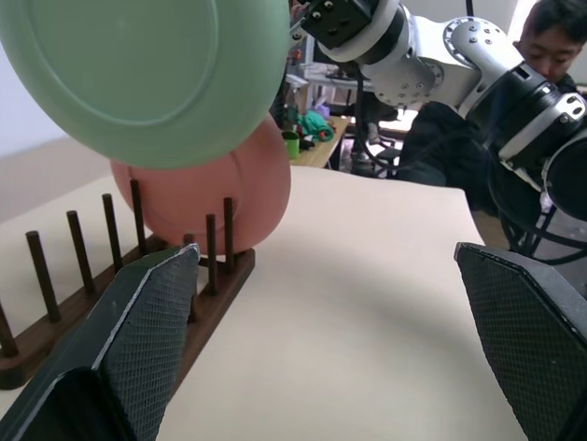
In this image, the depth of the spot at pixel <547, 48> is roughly 90.7 centimeters.
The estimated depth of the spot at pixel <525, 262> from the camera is 7.7 centimeters.
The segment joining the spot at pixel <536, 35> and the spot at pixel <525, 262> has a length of 110.7 centimeters.
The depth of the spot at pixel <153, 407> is 6.9 centimeters.
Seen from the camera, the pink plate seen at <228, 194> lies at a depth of 34.2 centimeters.
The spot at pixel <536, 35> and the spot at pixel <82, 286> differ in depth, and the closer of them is the spot at pixel <82, 286>.
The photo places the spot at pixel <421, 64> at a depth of 28.4 centimeters.
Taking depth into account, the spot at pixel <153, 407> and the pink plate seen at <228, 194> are 28.1 centimeters apart.
